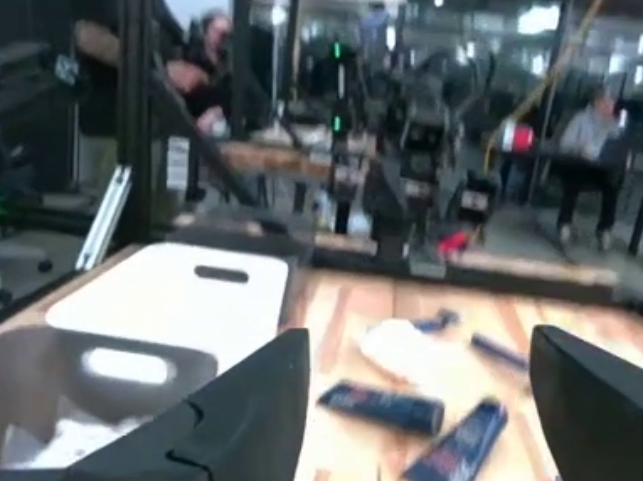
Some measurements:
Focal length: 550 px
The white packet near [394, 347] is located 43.3 centimetres from the end effector's fingertips.
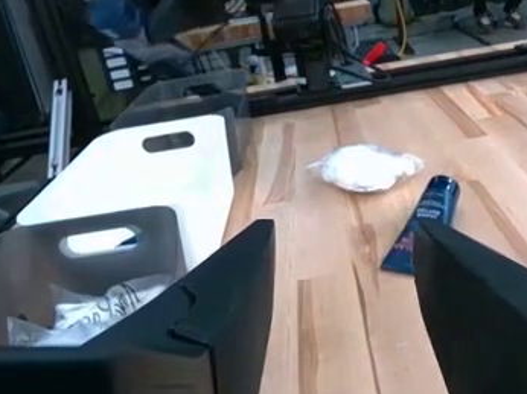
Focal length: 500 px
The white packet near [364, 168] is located 39.4 centimetres from the end effector's fingertips.
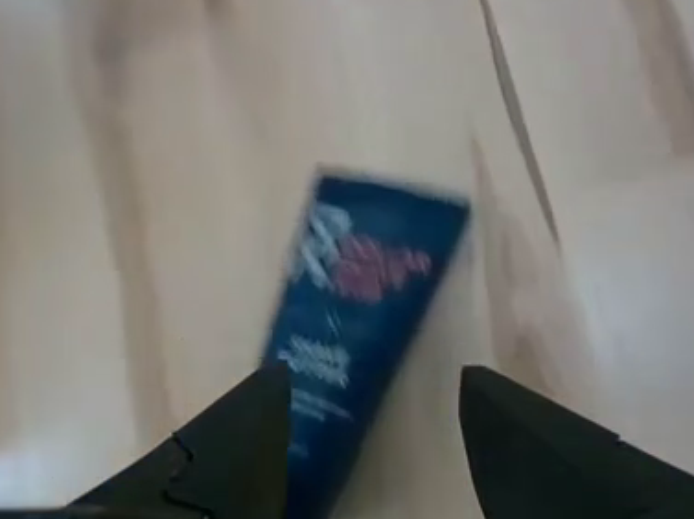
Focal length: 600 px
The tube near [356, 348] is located 3.7 centimetres from the end effector's fingertips.
